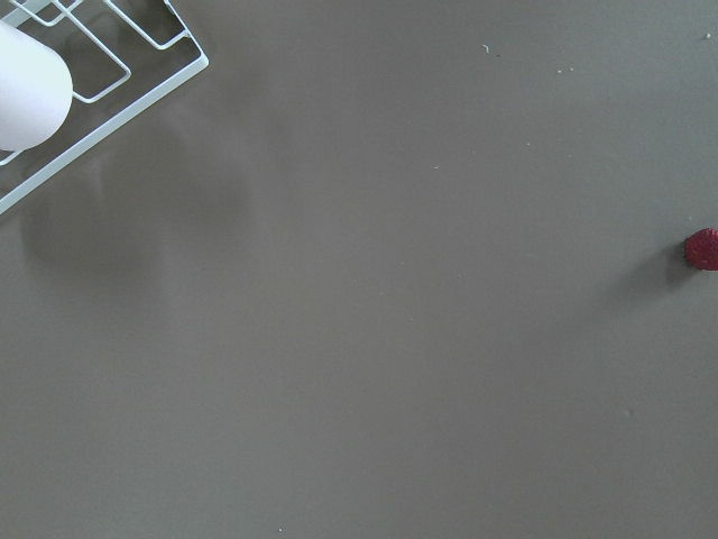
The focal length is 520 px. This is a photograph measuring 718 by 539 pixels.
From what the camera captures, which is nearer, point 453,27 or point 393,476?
point 393,476

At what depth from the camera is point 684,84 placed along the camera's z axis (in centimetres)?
40.9

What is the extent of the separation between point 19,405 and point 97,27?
313 millimetres

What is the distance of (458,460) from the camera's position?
1.286 feet

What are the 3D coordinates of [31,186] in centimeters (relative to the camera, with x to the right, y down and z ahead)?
(-26.6, -6.9, 42.2)

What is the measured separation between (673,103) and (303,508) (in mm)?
424

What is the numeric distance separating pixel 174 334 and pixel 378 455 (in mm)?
184

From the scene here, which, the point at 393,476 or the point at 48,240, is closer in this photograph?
the point at 393,476

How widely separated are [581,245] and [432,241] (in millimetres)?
114

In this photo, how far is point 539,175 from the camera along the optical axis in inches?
16.05

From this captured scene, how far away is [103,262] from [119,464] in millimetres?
158

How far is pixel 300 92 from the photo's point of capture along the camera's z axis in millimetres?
422

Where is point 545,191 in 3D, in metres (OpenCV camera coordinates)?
(0.145, -0.063, 0.406)

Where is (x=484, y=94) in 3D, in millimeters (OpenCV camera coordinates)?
(99, -141, 415)

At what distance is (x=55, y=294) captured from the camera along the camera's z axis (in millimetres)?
416

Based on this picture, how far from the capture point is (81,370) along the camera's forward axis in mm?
410

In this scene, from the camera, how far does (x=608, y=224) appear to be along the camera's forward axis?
0.402 m

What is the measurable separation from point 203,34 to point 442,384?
342 mm

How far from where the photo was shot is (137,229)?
41.8cm

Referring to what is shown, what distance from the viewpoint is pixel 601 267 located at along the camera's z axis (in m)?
0.400
